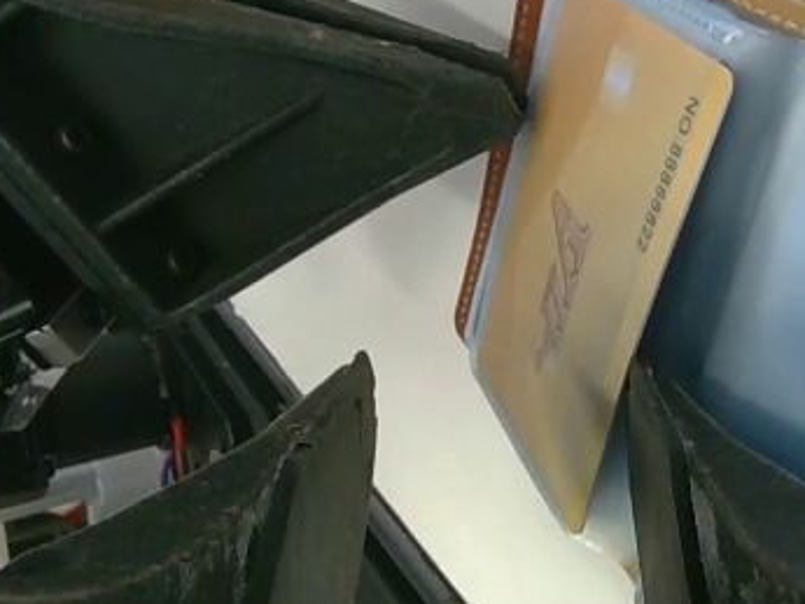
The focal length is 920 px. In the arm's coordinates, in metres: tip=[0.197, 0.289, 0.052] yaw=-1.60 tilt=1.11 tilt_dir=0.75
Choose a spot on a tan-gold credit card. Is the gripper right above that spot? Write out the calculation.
Tan-gold credit card: pixel (589, 229)
Spot straight below the gripper: (564, 375)
Offset right in the picture ≈ 0.005 m
Offset up in the picture ≈ 0.025 m
Picture right, in the arm's axes = (cos(yaw), sin(yaw)) = (cos(-1.60), sin(-1.60)) = (-0.029, -1.000)
Picture up, in the arm's axes = (-sin(yaw), cos(yaw)) = (1.000, -0.029)
Move = offset right · picture right + offset up · picture up = 0.005 · (-0.029, -1.000) + 0.025 · (1.000, -0.029) = (0.025, -0.006) m
New position = tip + move = (0.197, 0.289) + (0.025, -0.006) = (0.222, 0.283) m
Length of the move = √(0.025² + (-0.006)²) = 0.026 m
Lined up (within 0.02 m)? 0.026 ≥ 0.02, so no
